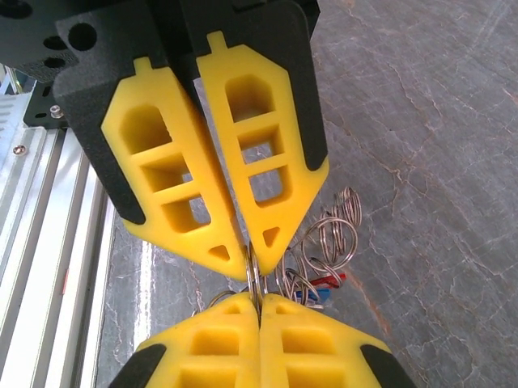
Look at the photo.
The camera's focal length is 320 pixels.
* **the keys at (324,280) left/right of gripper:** right
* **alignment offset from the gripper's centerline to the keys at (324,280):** 42 millimeters right, 77 millimeters down
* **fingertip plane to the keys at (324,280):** 98 millimeters
